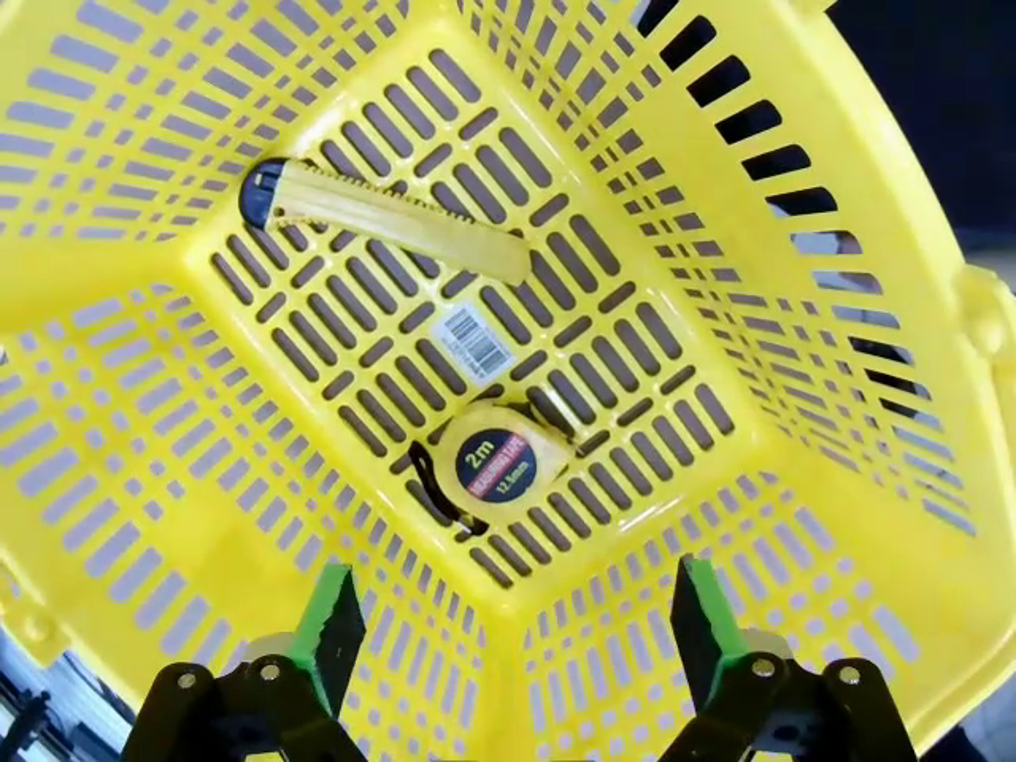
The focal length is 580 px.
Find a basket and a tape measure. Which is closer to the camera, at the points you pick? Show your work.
Basket: at (759, 340), depth ≈ 21.8 cm
Tape measure: at (499, 459), depth ≈ 27.8 cm
Compare the depths: 21.8 < 27.8
Closer to the camera: basket
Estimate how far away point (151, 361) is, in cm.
21.8
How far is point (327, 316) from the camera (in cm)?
28.0
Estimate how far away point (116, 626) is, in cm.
14.1
